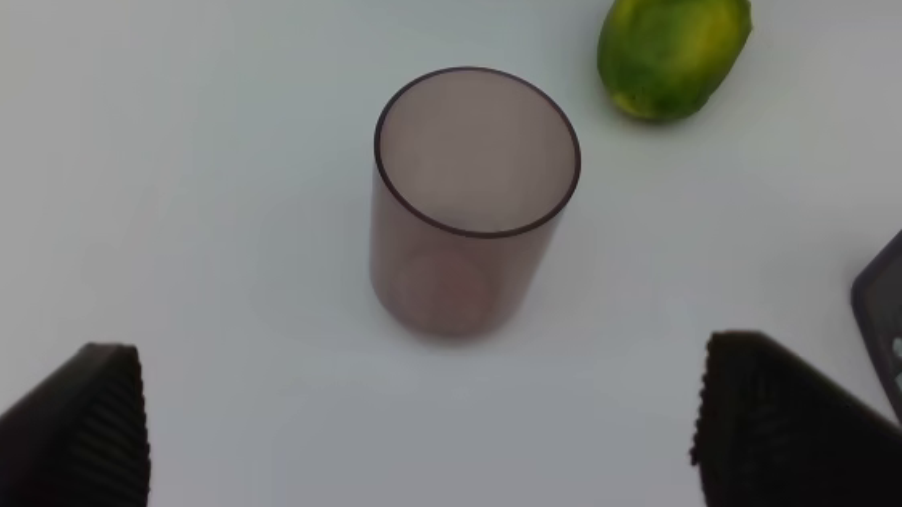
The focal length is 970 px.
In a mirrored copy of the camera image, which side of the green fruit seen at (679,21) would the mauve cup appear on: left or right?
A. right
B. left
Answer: A. right
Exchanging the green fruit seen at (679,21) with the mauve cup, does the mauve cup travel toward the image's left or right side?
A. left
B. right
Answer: B. right
